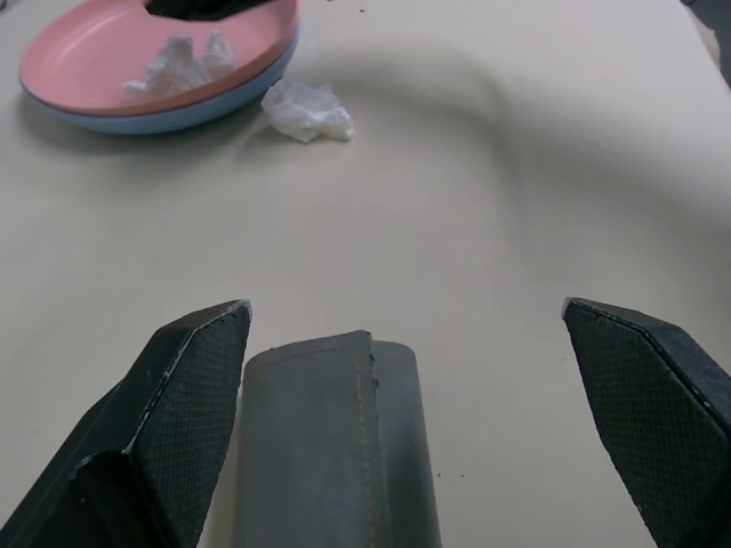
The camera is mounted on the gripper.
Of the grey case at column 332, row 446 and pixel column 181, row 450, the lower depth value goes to pixel column 181, row 450.
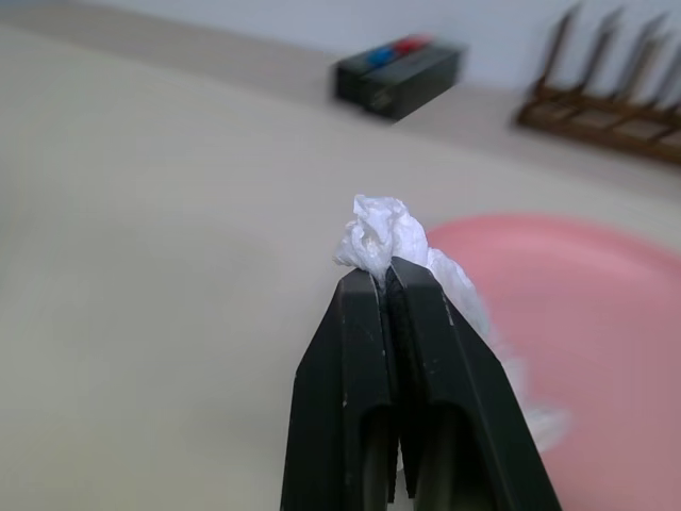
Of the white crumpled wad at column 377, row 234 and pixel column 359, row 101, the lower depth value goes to the white crumpled wad at column 377, row 234.
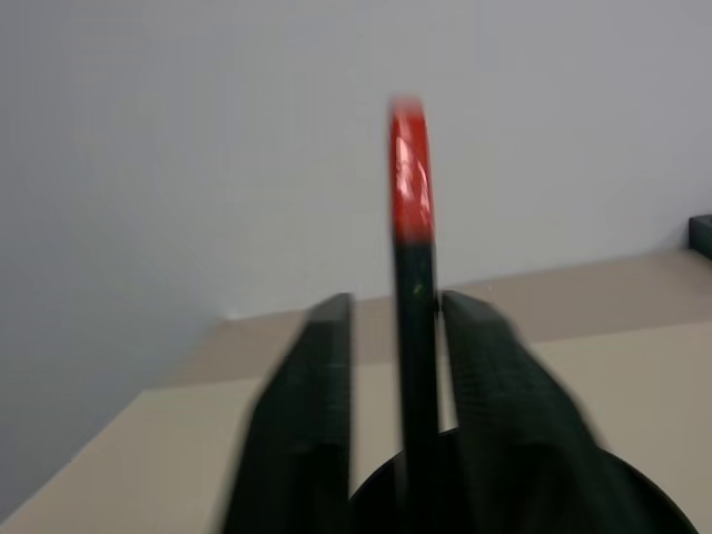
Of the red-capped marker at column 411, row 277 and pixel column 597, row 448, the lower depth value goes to pixel column 597, row 448.
